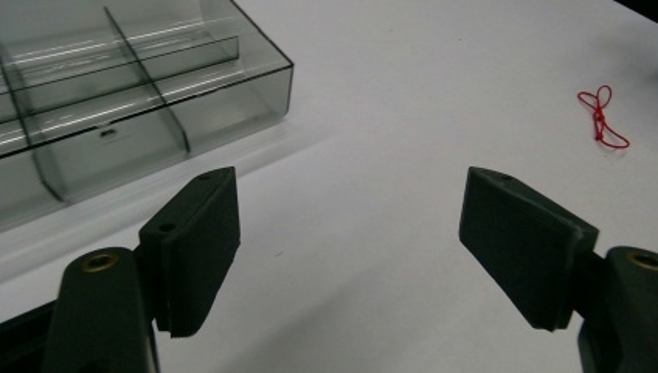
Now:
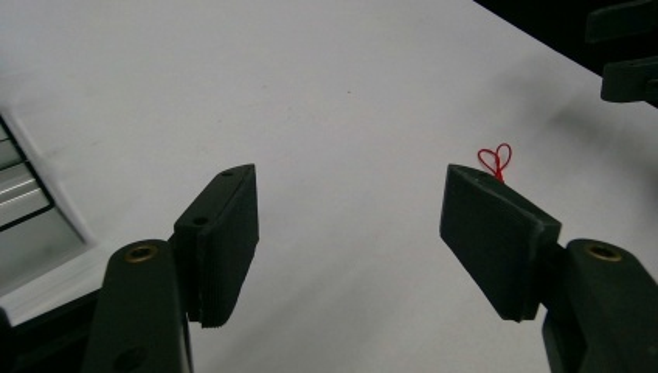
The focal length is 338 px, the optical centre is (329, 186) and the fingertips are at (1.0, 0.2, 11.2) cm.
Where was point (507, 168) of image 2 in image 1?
[607, 107]
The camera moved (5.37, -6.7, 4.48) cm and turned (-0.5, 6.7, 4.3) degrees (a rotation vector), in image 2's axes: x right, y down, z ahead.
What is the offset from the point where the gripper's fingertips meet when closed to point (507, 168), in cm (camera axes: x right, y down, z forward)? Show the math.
Match in image 1: (607, 107)
Lens distortion: small
Without the rotation = (607, 107) rotated by (0.5, -6.7, -4.3) degrees = (541, 93)
Shift in y = 93 − 168 = -75 px
Pixels from centre = 93 − 186 = -93 px
Depth = (focal length × move down − pixels from centre × move ahead) ÷ shift = (338 × (-6.7) − (-93) × 4.48) ÷ (-75) = (-2264.6 − (-416.64)) ÷ (-75) = -1847.96 ÷ (-75) = 24.6 cm
Right of the camera = (x − centre x) × depth ÷ focal length = (507 − 329) × 24.6 ÷ 338 = 13.0 cm
Down from the camera = (y − centre y) × depth ÷ focal length = (168 − 186) × 24.6 ÷ 338 = -1.3 cm
From the fingertips = (right, down, depth) − fingertips = (13.0, -1.3, 24.6) − (1.0, 0.2, 11.2) = (12.0, -1.5, 13.4) cm
If I closed now, would that point be between the fingertips? no
